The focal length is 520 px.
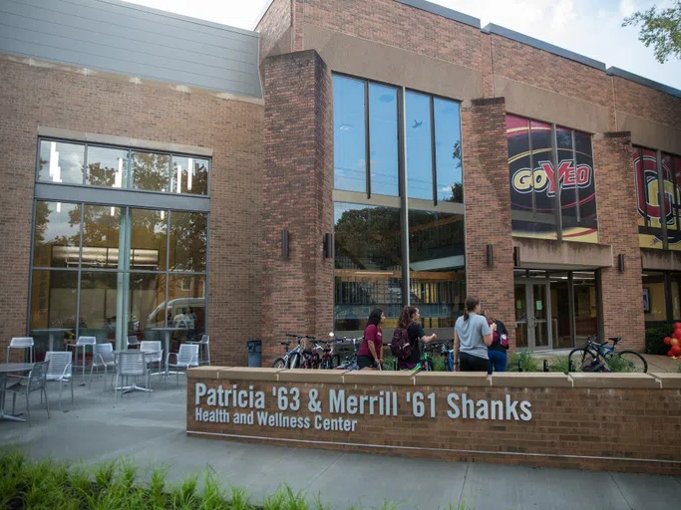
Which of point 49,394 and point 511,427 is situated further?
point 49,394

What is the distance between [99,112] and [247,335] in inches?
289

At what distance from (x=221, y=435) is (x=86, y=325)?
8.43 meters

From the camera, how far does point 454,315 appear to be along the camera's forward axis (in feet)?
51.2

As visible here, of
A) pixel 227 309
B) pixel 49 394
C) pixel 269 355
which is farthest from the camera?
pixel 227 309

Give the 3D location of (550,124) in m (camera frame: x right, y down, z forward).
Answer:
(7.31, -4.55, 18.02)

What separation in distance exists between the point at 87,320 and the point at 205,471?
376 inches

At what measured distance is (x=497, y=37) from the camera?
16962 millimetres

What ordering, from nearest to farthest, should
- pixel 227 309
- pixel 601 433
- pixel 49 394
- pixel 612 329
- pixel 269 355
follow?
pixel 601 433 → pixel 49 394 → pixel 269 355 → pixel 227 309 → pixel 612 329

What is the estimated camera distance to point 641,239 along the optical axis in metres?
19.8

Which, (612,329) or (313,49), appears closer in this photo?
(313,49)

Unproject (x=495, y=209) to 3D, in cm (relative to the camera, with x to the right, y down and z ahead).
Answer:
(470, -138, 1579)

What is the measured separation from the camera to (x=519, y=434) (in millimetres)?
5753

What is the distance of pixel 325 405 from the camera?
6.50m

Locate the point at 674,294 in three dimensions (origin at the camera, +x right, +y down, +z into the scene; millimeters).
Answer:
(13641, 1608, 21138)

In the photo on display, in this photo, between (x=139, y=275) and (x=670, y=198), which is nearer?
(x=139, y=275)

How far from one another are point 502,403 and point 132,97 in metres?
13.0

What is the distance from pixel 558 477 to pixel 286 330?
8.27 m

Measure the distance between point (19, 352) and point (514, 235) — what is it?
560 inches

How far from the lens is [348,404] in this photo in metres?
6.40

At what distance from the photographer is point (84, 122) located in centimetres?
1385

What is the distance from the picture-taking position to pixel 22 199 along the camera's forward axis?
13038mm

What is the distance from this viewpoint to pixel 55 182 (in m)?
13.5
